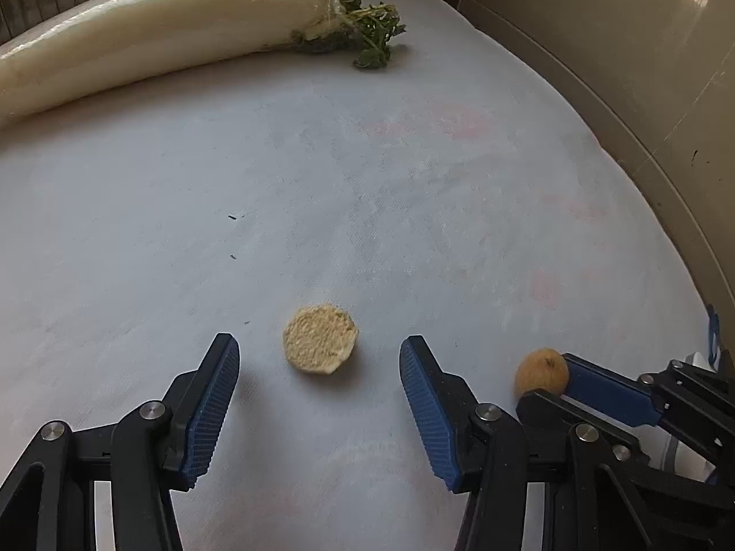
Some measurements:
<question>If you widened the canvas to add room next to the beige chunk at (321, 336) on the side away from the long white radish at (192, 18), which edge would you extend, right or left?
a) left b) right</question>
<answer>b</answer>
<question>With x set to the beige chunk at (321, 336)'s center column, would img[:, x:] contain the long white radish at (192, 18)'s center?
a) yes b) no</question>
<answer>b</answer>
